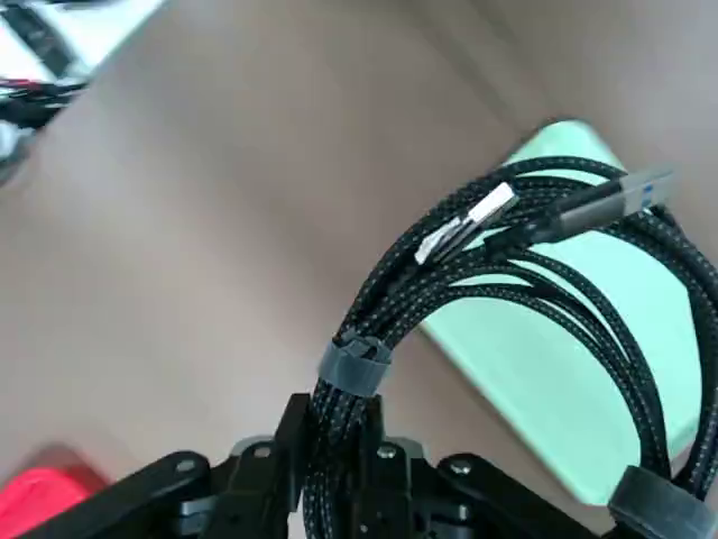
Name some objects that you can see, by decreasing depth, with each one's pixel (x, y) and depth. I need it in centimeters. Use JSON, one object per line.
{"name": "red plastic object", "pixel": [35, 495], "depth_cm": 49.2}
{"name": "mint green box", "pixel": [554, 394], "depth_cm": 48.8}
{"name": "black electronic device", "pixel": [42, 38], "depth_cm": 45.3}

